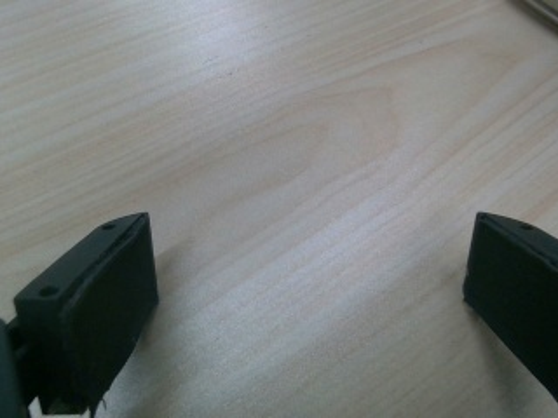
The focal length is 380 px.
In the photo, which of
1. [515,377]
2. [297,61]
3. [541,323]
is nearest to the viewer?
[541,323]

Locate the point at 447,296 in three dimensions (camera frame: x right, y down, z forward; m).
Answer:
(0.046, 0.024, 0.105)

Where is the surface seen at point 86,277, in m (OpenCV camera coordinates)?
(-0.033, 0.012, 0.065)

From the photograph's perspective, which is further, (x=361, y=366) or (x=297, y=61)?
(x=297, y=61)

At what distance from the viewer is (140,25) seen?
6.23 inches

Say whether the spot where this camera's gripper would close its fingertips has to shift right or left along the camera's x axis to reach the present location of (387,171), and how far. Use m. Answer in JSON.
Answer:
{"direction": "right", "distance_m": 0.028}

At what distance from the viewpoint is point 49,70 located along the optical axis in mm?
145

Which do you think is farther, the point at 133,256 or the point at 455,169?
the point at 455,169

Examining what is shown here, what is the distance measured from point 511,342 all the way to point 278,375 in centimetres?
5.3

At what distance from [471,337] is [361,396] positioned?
0.03 m

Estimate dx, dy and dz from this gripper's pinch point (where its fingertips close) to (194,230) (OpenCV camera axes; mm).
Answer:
(-33, -1, 0)

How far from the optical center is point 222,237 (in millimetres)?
113

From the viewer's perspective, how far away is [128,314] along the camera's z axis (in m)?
0.08

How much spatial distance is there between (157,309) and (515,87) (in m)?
0.15

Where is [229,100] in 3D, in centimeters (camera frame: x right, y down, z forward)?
(-1.8, -4.0, 13.9)

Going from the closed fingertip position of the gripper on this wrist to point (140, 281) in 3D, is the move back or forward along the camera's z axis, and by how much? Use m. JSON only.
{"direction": "back", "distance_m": 0.033}

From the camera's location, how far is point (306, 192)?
0.12m

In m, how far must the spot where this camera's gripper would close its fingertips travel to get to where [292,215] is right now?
0.007

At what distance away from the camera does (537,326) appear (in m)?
0.07

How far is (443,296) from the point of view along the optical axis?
10.5 centimetres

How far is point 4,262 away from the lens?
10.8cm

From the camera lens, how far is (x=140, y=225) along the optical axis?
0.272 ft

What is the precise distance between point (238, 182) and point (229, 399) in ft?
0.21

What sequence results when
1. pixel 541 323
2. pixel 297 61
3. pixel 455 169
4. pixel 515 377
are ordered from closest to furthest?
1. pixel 541 323
2. pixel 515 377
3. pixel 455 169
4. pixel 297 61

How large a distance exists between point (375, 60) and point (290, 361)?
11.7 cm

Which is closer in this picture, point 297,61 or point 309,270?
point 309,270

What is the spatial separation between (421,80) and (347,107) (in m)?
0.03
